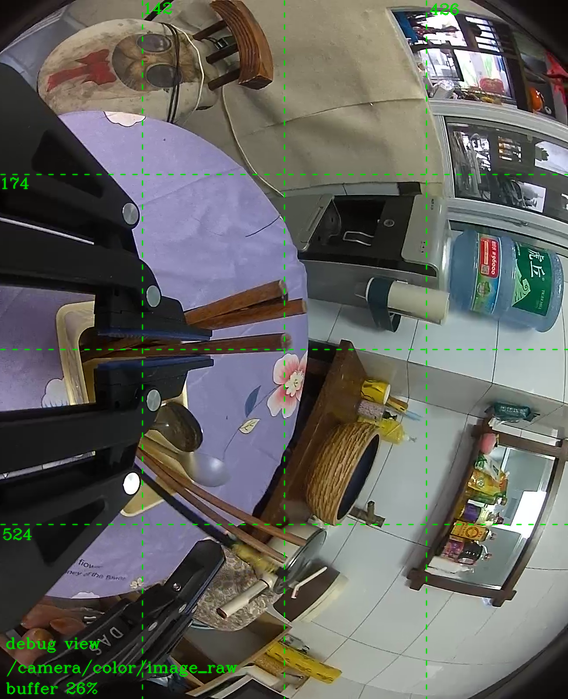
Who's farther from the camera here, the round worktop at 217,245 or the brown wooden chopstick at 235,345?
The round worktop
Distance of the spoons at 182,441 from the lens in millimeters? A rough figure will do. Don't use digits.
One hundred sixty-seven millimetres
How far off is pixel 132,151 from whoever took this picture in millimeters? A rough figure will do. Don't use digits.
Two hundred nine millimetres
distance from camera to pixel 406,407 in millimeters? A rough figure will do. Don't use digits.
One thousand twenty millimetres
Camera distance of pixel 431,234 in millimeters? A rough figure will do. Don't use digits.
Five hundred ninety-two millimetres
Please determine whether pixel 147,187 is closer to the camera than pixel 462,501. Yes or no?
Yes
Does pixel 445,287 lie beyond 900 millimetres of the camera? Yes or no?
No
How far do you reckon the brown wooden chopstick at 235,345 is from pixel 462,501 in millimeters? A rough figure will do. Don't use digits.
One thousand one hundred ten millimetres
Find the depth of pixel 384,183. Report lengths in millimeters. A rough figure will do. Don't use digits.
Seven hundred twenty-eight millimetres
